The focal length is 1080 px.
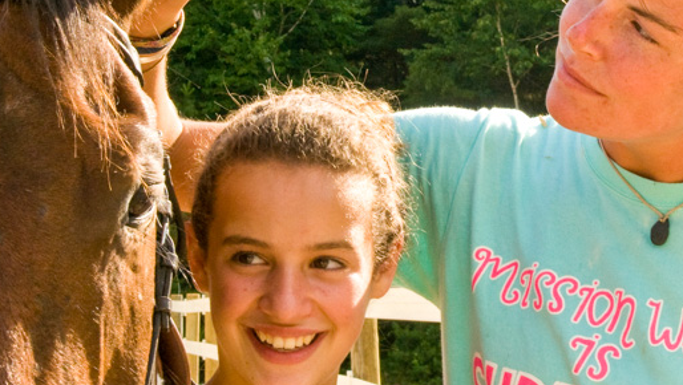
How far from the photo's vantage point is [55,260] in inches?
58.7

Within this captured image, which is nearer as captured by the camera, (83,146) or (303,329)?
(83,146)

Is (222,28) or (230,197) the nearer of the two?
(230,197)

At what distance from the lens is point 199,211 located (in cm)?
208

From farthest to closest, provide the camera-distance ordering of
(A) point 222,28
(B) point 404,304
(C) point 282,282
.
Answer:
(A) point 222,28 > (B) point 404,304 > (C) point 282,282

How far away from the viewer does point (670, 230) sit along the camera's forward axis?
1.97 meters

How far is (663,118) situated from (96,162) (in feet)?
3.39

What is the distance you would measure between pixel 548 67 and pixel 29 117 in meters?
27.2

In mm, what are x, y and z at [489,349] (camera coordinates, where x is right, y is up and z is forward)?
(287, -305, 2086)

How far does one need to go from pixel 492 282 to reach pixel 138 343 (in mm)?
744

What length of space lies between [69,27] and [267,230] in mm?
496

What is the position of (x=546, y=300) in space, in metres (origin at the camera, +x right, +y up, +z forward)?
(0.39, -0.21, 2.03)

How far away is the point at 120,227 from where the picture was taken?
161 cm

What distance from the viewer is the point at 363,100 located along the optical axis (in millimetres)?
2198

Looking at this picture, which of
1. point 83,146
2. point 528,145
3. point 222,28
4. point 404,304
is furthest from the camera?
point 222,28

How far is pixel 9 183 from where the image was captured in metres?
1.49

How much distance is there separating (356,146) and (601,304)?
0.54 metres

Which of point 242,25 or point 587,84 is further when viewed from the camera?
point 242,25

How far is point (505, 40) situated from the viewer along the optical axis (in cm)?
2784

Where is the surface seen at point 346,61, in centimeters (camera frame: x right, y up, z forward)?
(14, 379, 3121)

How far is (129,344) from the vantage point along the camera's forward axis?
1648 mm

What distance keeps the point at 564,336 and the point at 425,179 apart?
484 millimetres

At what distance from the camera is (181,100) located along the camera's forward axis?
24.9 meters
